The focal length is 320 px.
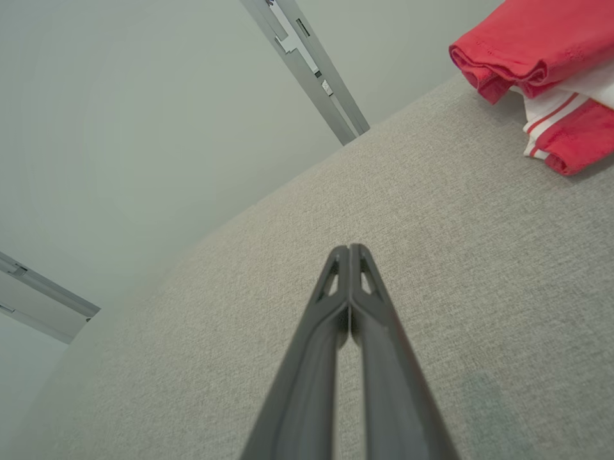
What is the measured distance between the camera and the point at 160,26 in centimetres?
61.5

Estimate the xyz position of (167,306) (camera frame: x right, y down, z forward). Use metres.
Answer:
(-0.169, 0.093, 0.403)

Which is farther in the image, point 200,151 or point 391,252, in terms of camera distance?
point 200,151

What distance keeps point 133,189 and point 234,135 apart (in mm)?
310

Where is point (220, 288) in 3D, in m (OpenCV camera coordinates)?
(-0.091, 0.062, 0.345)

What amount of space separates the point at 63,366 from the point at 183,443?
1.453 ft

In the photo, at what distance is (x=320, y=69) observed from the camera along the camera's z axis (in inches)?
25.73

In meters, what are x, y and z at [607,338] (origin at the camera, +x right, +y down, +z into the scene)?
(0.128, 0.047, 0.120)

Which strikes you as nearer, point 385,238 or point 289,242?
point 385,238

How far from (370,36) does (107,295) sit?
1091mm

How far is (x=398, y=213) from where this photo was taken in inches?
9.65

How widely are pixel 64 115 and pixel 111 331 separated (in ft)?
1.75

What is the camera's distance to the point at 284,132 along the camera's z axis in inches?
29.03

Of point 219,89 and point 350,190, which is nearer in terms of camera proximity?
point 350,190

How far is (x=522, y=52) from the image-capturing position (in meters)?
0.19

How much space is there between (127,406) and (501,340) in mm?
333

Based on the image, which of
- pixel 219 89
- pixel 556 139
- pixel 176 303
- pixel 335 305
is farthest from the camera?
pixel 219 89

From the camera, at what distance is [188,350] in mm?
303

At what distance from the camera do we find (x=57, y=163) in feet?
2.62

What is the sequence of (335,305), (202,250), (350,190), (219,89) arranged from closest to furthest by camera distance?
(335,305) < (350,190) < (202,250) < (219,89)

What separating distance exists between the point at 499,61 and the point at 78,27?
75.2cm

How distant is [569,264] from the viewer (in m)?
0.15

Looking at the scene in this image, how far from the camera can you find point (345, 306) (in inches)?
3.15
